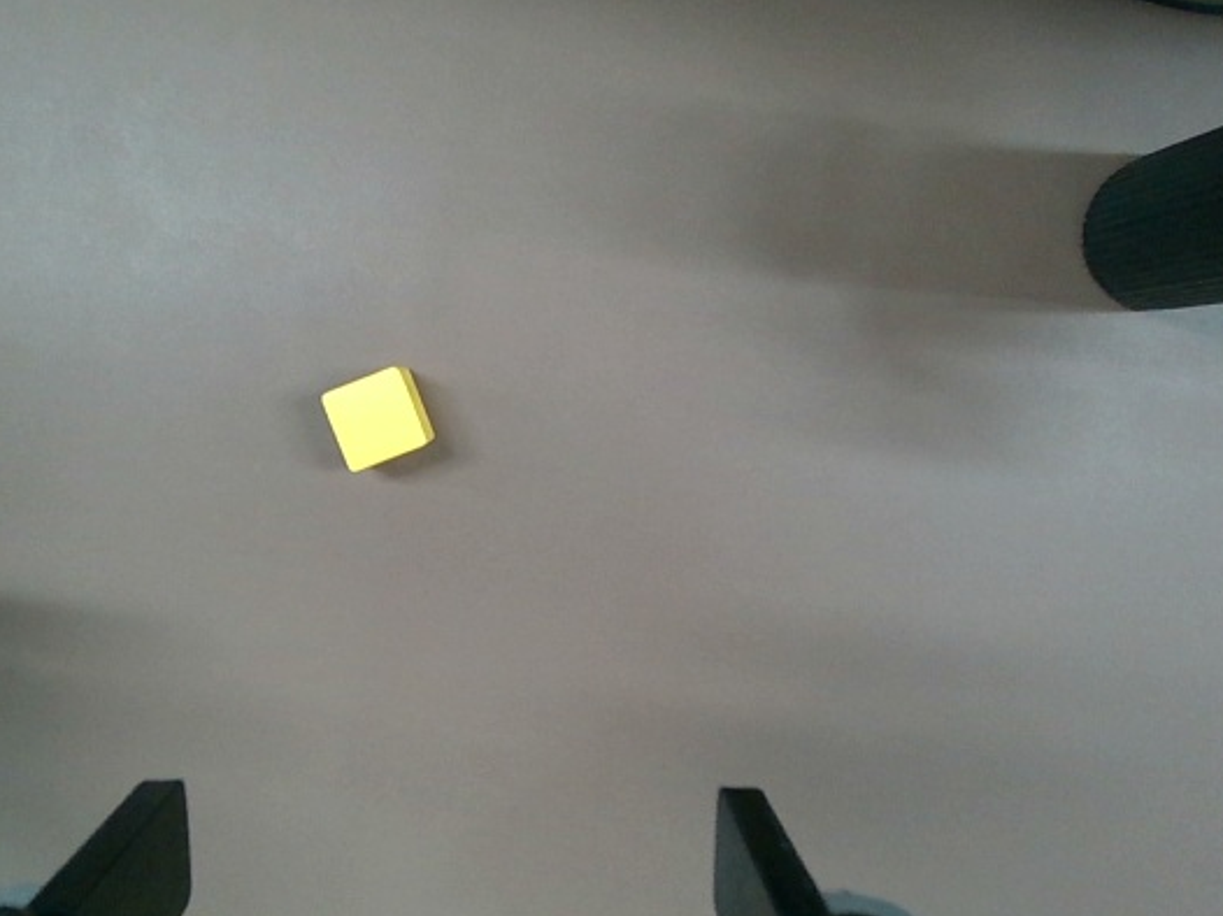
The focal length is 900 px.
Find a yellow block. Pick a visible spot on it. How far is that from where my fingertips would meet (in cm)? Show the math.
Where the fingertips would meet: pixel (460, 810), depth ≈ 16.4 cm
Yellow block: pixel (377, 414), depth ≈ 52.5 cm
Forward = object depth − fingertip depth = 52.5 − 16.4 = 36.1 cm
Right of the fingertips ≈ -7.2 cm
Down from the fingertips ≈ -9.9 cm
Distance = √(forward² + right² + down²) = √(36.1² + (-7.2)² + (-9.9)²) = 38.1 cm
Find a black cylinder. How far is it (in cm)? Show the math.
Pixel: (1173, 222)
Edge pixels: (1170, 147), (1170, 308)
Apparent size = 308 − 147 = 161 px
Real size ≈ 9.0 cm
Depth = focal length × real size / apparent size = 900 × 9.0 / 161 = 50.3 cm
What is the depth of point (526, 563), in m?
0.58
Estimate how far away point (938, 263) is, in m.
0.56
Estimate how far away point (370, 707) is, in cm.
59.7
